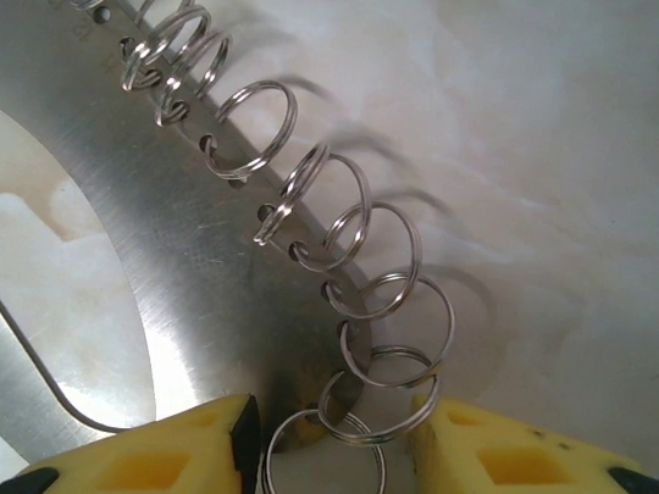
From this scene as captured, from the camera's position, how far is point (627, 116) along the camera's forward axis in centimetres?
9.4

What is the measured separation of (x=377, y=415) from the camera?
0.314ft

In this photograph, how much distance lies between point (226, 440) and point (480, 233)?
6.0 cm

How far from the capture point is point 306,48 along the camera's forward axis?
0.103m

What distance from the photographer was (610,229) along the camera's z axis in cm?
9.3

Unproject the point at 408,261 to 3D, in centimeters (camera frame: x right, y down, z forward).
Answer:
(1.6, 0.3, 9.7)

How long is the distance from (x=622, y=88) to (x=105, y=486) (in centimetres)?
11.3

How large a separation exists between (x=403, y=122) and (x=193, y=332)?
0.203ft

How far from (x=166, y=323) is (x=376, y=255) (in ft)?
0.152

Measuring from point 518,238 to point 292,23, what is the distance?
0.217ft

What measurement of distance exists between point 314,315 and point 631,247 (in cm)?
6.4

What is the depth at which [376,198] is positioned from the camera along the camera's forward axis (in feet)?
0.324

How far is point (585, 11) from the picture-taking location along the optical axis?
0.097 m

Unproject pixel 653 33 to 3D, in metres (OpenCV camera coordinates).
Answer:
(0.065, -0.043, 0.095)

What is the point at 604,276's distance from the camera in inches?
3.64

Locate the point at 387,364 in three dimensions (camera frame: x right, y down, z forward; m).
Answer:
(0.012, 0.023, 0.096)

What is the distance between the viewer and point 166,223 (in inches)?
4.06

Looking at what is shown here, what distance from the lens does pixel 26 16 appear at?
11.1cm
